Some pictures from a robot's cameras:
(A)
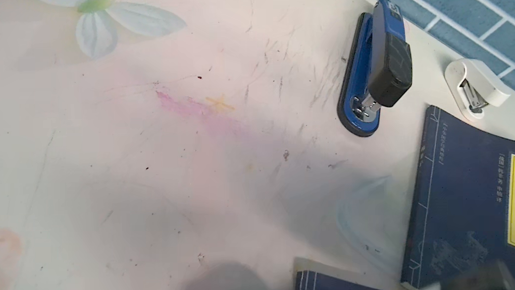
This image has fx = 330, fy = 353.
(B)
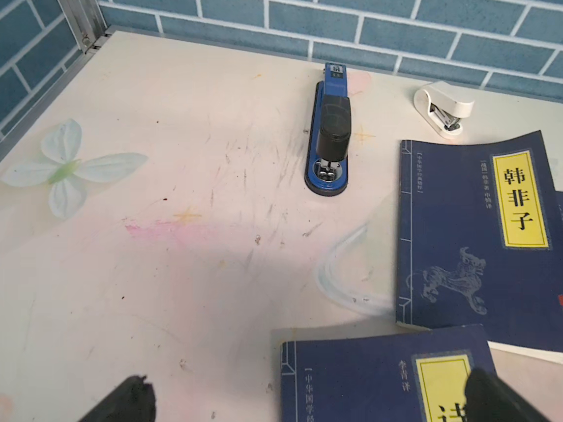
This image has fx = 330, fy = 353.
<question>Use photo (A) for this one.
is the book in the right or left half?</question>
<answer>right</answer>
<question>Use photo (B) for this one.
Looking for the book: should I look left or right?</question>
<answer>right</answer>
